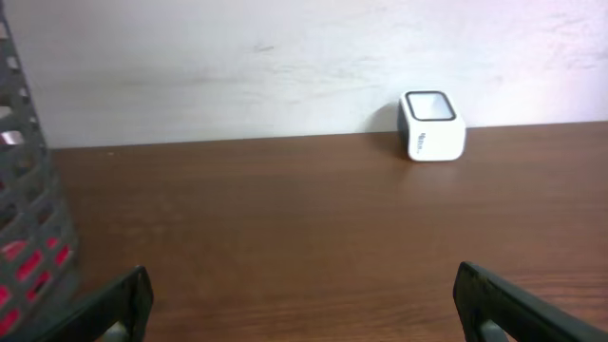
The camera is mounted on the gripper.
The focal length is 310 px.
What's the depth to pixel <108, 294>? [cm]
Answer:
7.4 cm.
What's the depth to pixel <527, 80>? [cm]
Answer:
60.1 cm.
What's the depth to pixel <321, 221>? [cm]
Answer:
39.5 cm.
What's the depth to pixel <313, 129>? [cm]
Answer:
63.5 cm.
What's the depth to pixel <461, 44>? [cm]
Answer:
56.2 cm.
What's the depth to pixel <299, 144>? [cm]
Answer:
59.7 cm.
